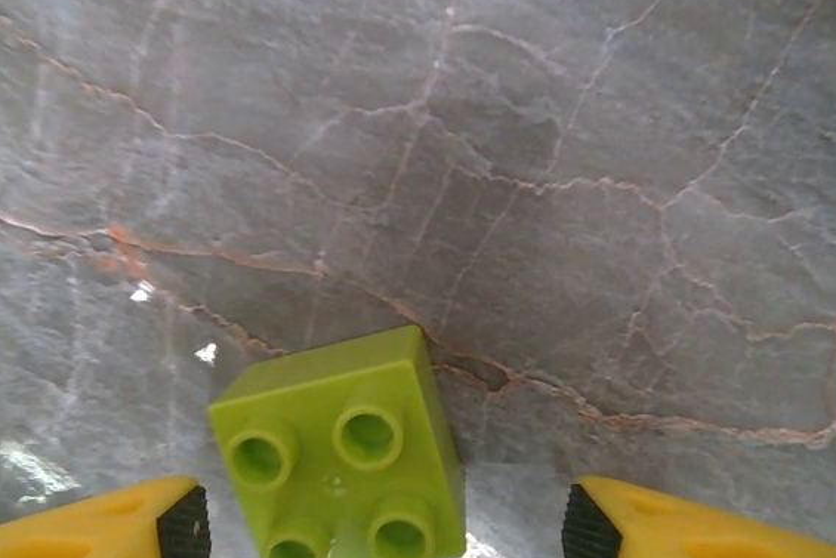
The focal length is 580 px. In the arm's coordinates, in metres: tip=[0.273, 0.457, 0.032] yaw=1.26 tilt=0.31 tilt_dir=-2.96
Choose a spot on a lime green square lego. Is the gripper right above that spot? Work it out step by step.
Lime green square lego: pixel (341, 475)
Spot straight below the gripper: (385, 502)
Offset right in the picture ≈ -0.005 m
Offset up in the picture ≈ 0.010 m
Picture right, in the arm's axes = (cos(yaw), sin(yaw)) = (cos(1.26), sin(1.26)) = (0.306, 0.952)
Picture up, in the arm's axes = (-sin(yaw), cos(yaw)) = (-0.952, 0.306)
Move = offset right × picture right + offset up × picture up = -0.005 × (0.306, 0.952) + 0.010 × (-0.952, 0.306) = (-0.011, -0.002) m
Target = tip + move = (0.273, 0.457) + (-0.011, -0.002) = (0.262, 0.455) m
Length of the move = √((-0.011)² + (-0.002)²) = 0.011 m
Lined up (within 0.02 m)? 0.011 < 0.02, so yes
